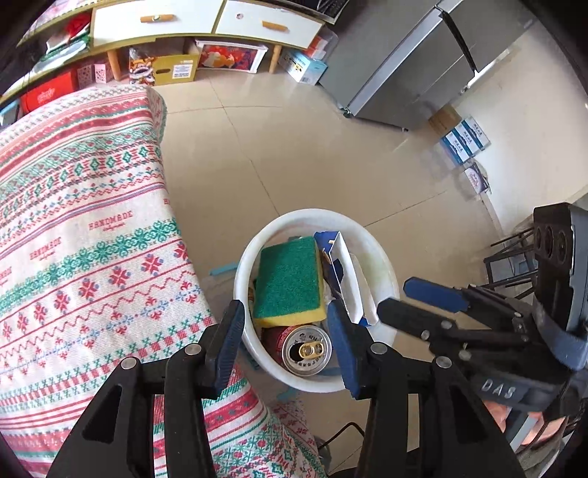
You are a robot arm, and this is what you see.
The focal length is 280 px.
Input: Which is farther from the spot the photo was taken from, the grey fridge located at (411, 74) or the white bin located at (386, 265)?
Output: The grey fridge
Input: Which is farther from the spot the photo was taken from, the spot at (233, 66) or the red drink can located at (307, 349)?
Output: The spot at (233, 66)
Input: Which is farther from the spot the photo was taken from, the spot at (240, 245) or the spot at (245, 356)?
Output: The spot at (240, 245)
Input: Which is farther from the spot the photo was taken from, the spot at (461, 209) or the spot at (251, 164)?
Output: The spot at (461, 209)
